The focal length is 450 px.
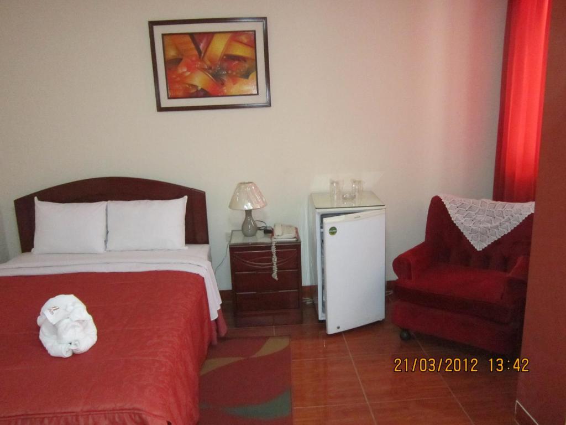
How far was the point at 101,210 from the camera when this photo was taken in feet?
10.5

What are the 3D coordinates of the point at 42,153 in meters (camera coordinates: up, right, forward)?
(0.45, -1.83, 3.40)

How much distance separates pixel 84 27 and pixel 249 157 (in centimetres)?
149

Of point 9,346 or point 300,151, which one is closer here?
point 9,346

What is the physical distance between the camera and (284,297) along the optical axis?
3238mm

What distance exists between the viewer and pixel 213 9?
3191 millimetres

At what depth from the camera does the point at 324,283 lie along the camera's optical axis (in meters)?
3.02

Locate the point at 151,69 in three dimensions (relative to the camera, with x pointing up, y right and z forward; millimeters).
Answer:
(1052, -970, 3285)

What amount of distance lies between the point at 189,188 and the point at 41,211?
1055 mm

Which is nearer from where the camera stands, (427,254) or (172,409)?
(172,409)

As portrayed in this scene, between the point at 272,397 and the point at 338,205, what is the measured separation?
131 centimetres

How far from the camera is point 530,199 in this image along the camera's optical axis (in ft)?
9.96

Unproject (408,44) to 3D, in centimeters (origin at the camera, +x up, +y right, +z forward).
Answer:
(124, 92, 329)

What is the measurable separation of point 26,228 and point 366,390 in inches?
107

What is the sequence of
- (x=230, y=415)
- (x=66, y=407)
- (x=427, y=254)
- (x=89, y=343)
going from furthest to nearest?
1. (x=427, y=254)
2. (x=230, y=415)
3. (x=89, y=343)
4. (x=66, y=407)

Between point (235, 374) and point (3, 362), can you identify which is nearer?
point (3, 362)

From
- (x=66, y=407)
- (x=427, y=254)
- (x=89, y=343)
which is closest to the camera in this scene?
(x=66, y=407)

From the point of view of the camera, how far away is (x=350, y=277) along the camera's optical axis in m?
2.99

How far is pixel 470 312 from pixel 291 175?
1610mm

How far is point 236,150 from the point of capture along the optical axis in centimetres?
342

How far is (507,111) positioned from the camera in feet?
10.4

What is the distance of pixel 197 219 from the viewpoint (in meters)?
3.39

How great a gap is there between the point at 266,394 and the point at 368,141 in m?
1.98
